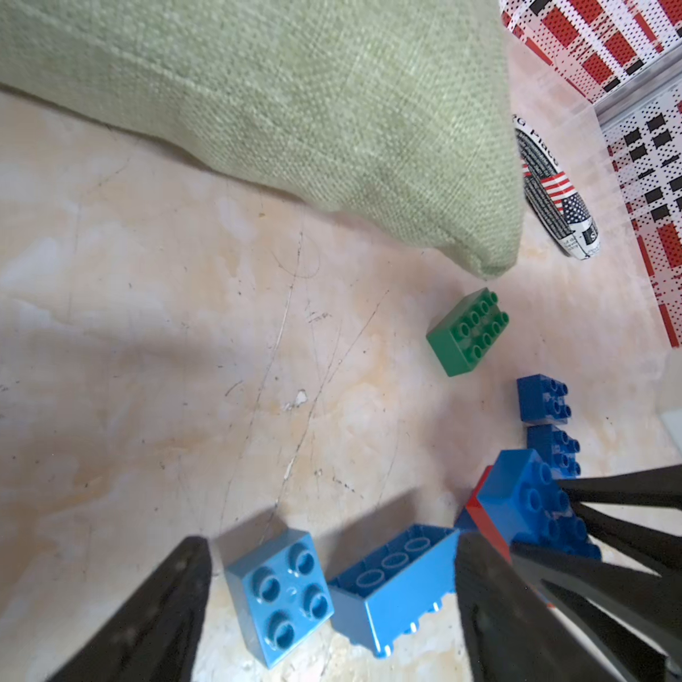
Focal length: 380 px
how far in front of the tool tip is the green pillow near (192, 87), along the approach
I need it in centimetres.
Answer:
6.4
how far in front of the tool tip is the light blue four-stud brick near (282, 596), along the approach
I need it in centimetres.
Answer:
2.3
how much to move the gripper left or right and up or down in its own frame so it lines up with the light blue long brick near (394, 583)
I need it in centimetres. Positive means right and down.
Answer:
(2.6, 7.0)
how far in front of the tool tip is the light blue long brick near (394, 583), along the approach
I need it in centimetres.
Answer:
3.7
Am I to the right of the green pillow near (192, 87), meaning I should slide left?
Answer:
Yes
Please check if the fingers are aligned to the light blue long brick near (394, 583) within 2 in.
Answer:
No
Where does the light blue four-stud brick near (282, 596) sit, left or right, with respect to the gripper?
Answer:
left
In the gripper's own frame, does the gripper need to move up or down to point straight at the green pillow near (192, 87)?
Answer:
up
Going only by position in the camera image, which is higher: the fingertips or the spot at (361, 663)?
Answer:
The fingertips
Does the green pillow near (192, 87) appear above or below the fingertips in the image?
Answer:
Above
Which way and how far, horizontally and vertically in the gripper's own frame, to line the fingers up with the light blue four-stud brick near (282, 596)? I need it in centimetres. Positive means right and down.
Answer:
(-1.8, 5.5)
